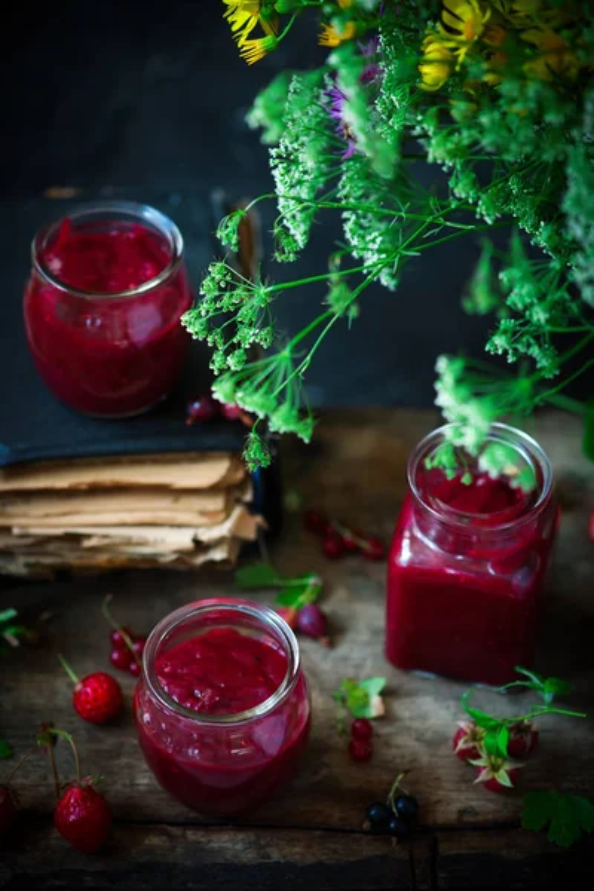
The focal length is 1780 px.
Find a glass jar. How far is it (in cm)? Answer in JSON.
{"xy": [470, 560], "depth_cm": 64.7}
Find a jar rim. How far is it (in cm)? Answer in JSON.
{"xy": [238, 609], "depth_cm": 65.5}
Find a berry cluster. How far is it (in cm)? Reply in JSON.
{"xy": [495, 762], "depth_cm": 65.0}
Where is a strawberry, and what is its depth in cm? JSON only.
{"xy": [83, 817], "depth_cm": 62.2}
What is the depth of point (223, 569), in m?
0.727
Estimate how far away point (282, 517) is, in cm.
74.2
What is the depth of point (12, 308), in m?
0.734
